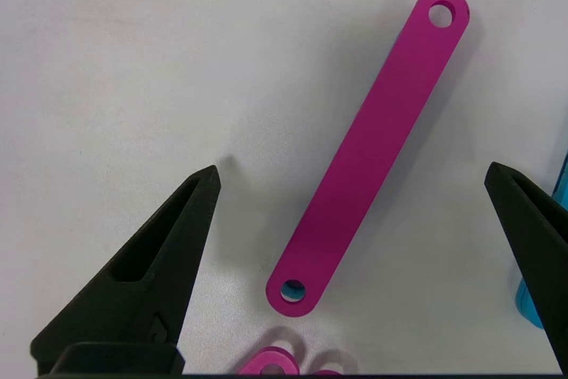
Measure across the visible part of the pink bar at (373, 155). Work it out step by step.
Real span ≈ 2.0 cm
Edge pixels: (343, 139), (391, 165)
Span in the image = √((391 - 343)² + (165 - 139)²) = 55 px
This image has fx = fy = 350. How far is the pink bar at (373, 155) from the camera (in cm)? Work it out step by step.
Distance from the camera = focal length · real span / span in the image = 350 · 2.0 / 55 = 12.7 cm
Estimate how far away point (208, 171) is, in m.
0.121
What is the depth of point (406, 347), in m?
0.141
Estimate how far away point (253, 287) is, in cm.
14.0
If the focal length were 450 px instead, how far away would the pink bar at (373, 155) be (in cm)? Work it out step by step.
Distance from the camera = focal length · real span / span in the image = 450 · 2.0 / 55 = 16.4 cm
